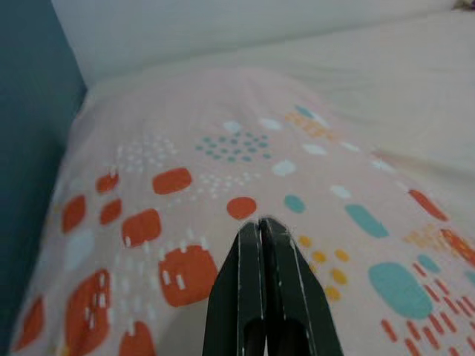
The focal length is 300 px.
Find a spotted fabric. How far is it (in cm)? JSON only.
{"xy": [171, 185], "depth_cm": 23.3}
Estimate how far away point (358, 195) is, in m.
0.225
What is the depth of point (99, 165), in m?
0.273
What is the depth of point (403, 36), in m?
0.853
